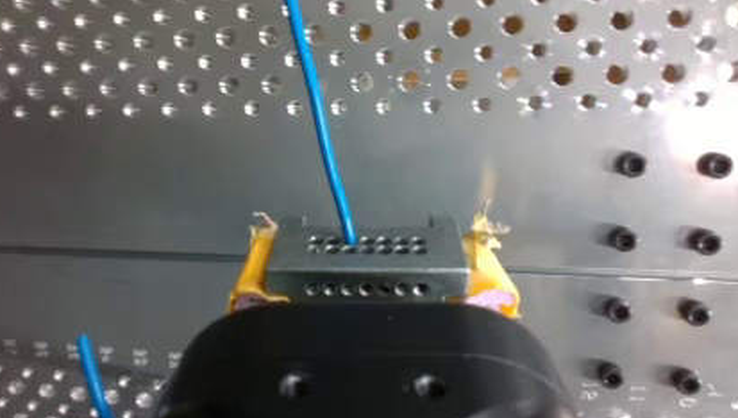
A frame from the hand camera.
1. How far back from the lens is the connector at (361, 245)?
11.7 centimeters
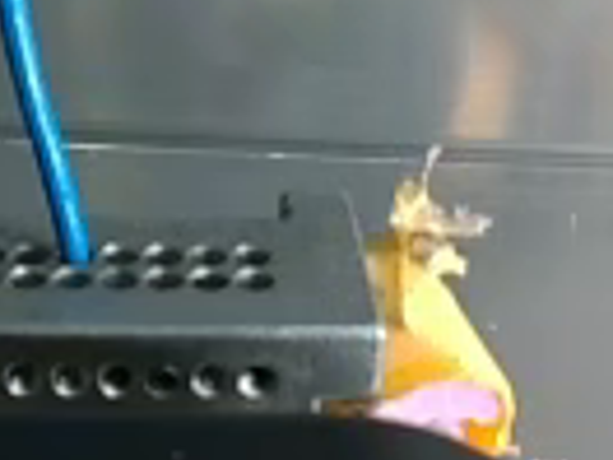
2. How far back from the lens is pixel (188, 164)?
23.1 centimeters
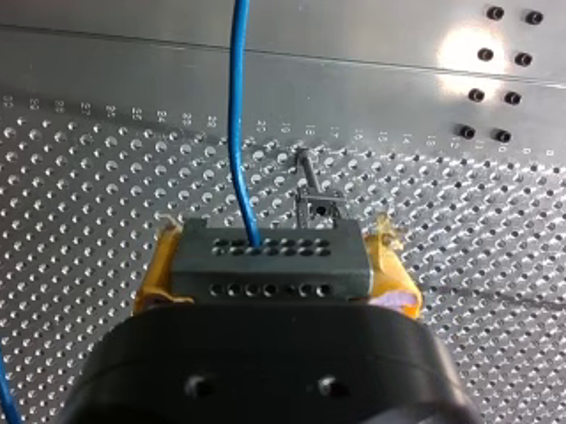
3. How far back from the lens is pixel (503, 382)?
53.3 centimeters
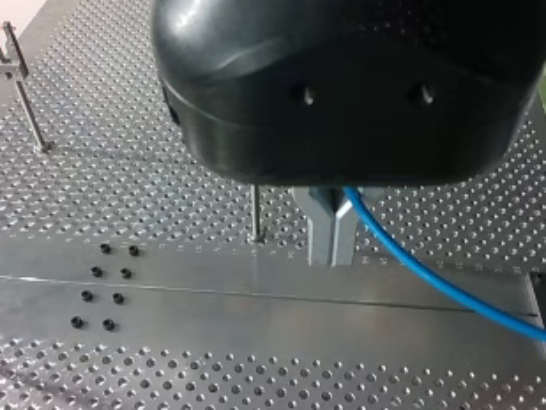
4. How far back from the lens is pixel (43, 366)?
48.6 centimeters
